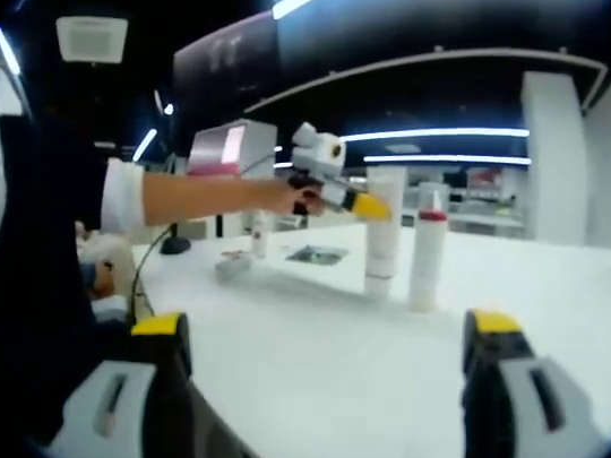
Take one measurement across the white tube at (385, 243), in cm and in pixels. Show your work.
True size: about 18.4 cm
Edge pixels: (384, 295), (387, 166)
Apparent size = sqrt((387 - 384)^2 + (295 - 166)^2) = 129 px
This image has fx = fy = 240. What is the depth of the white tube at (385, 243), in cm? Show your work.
Depth = focal length * true size / apparent size = 240 * 18.4 / 129 = 34.2 cm
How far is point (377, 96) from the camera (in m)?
3.740
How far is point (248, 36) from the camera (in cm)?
69.1
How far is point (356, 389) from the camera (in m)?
0.144
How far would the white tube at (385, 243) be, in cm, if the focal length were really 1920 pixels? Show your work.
Depth = focal length * true size / apparent size = 1920 * 18.4 / 129 = 273.9 cm
